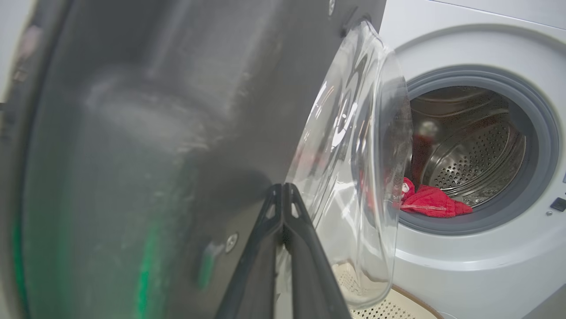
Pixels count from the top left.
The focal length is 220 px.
The range from the camera to point (x=468, y=248) is 44 cm.
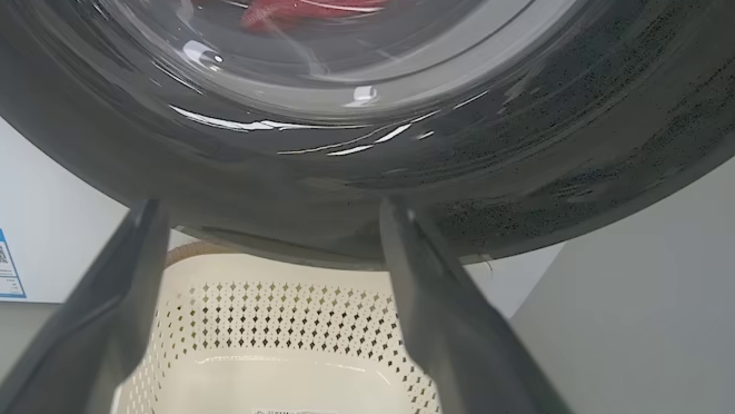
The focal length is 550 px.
The range from the camera to point (x=190, y=266) is 47 cm.
